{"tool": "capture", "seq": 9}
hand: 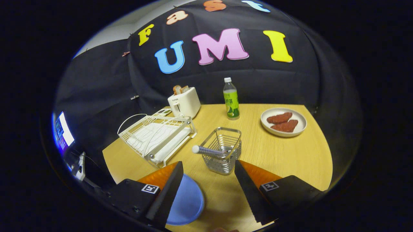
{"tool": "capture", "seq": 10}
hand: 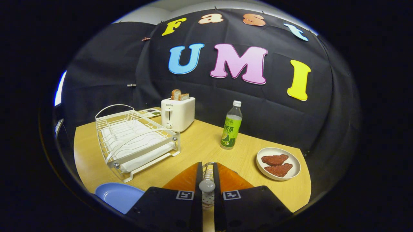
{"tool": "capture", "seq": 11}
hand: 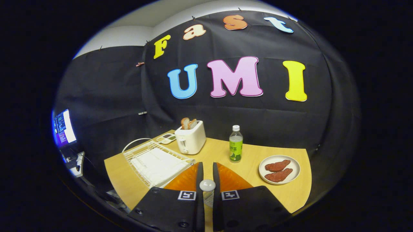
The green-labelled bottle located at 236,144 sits 43cm from the camera.
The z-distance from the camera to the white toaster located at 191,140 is 54cm.
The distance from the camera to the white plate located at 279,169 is 33cm.
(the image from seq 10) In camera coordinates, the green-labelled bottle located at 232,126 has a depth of 37cm.
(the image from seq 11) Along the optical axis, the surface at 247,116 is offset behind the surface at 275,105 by 10cm.
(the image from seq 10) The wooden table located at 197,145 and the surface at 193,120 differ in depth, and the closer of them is the wooden table located at 197,145.
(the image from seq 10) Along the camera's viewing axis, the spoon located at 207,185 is 8cm out.
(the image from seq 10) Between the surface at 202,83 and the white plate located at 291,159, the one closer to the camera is the white plate located at 291,159.
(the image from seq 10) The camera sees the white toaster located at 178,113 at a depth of 44cm.
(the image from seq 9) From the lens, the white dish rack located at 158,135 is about 49cm away.
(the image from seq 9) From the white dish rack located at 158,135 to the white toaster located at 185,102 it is 24cm.
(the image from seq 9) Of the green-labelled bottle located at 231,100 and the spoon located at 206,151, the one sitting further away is the green-labelled bottle.
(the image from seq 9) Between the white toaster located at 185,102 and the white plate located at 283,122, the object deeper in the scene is the white toaster.
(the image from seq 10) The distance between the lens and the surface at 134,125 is 46cm.
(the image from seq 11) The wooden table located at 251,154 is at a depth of 51cm.
